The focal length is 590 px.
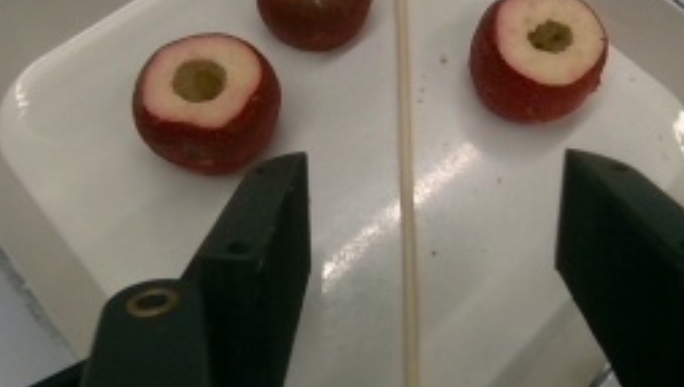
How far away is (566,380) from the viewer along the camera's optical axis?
112mm

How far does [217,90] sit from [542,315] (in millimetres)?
86

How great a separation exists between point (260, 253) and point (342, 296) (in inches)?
2.34

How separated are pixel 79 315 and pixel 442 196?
0.08 metres

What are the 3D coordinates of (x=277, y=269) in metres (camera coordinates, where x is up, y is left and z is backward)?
(-0.010, 0.008, -0.077)

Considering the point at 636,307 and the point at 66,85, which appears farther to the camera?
the point at 66,85

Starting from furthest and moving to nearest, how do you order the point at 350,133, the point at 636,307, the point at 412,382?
1. the point at 350,133
2. the point at 412,382
3. the point at 636,307

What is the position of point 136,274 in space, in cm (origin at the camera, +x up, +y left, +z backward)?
(-1.7, 4.4, -12.9)

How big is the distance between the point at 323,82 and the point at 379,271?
0.164 feet

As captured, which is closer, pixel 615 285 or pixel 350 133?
pixel 615 285

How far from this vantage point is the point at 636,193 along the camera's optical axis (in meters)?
0.08

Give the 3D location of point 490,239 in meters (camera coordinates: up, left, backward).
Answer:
(-0.010, -0.033, -0.131)

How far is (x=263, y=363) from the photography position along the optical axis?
7.0 centimetres

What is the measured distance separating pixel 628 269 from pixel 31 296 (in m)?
0.10

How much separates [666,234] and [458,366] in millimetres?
63

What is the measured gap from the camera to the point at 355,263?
0.13 meters

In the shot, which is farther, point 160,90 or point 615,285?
point 160,90

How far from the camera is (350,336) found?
123mm

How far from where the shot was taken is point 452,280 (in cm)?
12.7

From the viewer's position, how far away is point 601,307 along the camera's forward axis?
8.0cm

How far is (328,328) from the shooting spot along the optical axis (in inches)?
4.87

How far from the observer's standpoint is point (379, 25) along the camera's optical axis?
15.3 cm

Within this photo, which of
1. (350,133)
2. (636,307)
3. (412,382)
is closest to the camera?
(636,307)
